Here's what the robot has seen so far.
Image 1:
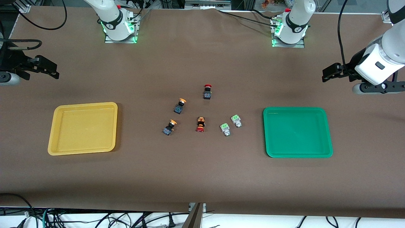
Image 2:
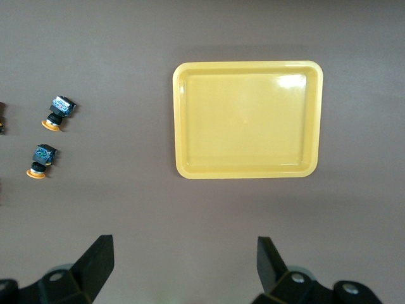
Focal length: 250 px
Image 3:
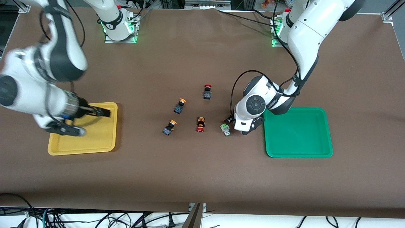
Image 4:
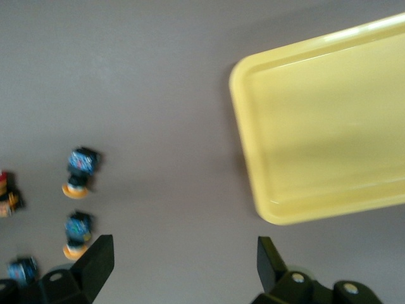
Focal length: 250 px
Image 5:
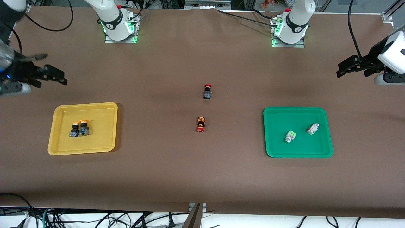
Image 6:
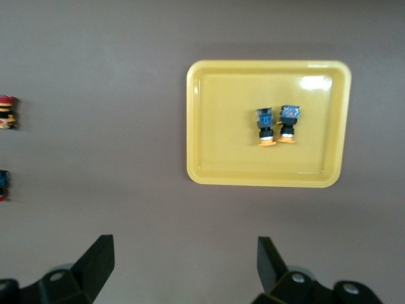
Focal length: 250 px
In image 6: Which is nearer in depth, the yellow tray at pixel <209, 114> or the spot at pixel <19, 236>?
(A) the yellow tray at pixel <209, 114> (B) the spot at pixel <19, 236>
A
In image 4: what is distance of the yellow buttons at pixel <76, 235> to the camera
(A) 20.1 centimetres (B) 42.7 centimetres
B
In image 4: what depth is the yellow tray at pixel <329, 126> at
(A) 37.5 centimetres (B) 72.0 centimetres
A
